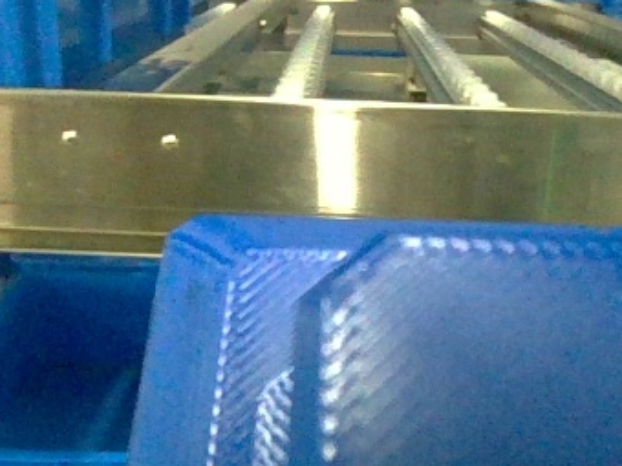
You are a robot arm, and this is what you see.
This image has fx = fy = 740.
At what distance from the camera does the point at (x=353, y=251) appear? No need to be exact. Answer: Estimated at 7cm.
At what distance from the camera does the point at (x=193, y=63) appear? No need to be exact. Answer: Estimated at 53cm.
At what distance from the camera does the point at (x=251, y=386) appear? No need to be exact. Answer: Estimated at 7cm.
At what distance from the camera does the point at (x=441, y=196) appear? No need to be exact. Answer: Estimated at 42cm.
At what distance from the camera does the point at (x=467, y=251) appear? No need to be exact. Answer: Estimated at 7cm.
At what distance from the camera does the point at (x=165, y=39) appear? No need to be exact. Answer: Estimated at 73cm.
